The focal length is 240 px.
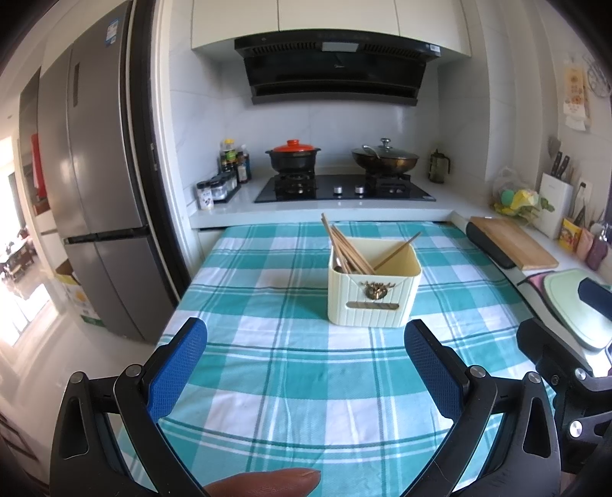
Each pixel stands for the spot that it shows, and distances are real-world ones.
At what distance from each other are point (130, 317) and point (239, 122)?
1.299 m

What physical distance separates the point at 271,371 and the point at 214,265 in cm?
38.2

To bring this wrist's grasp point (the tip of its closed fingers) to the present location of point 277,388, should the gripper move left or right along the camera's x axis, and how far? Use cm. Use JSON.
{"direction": "left", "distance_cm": 4.2}

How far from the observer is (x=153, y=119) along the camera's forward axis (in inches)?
22.39

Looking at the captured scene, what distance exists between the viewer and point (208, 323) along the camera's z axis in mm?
450

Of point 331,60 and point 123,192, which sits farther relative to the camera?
point 331,60

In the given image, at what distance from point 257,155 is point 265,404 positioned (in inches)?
49.20

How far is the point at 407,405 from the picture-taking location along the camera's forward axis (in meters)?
0.278

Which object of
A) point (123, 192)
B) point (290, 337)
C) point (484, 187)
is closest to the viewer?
point (290, 337)

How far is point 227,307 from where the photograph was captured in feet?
1.612

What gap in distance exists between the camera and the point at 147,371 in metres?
0.066

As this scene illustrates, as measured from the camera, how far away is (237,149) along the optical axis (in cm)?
118.9

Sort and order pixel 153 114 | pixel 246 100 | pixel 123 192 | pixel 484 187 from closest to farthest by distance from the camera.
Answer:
pixel 153 114 < pixel 123 192 < pixel 484 187 < pixel 246 100

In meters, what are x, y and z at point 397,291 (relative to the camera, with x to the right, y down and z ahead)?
(0.157, 0.064, 0.371)

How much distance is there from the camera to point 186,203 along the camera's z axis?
31.65 inches

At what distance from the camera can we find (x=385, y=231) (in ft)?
2.484

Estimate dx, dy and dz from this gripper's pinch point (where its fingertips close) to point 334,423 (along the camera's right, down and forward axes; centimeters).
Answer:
(4.3, 20.7, 13.9)

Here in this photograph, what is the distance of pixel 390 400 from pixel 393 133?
1.309 meters

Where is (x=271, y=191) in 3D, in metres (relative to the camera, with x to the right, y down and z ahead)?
(-0.143, -0.275, 1.018)

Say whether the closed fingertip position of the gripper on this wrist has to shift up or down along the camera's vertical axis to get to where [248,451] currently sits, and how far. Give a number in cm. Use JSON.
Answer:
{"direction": "down", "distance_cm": 23.6}

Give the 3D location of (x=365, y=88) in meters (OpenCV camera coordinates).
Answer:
(0.310, -0.832, 0.956)

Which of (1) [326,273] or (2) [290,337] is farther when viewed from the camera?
(1) [326,273]

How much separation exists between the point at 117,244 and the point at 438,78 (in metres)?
1.921

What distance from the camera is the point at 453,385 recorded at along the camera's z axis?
62mm

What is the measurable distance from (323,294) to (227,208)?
1.836ft

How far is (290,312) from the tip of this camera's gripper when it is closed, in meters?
0.355

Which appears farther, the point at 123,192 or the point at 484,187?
the point at 484,187
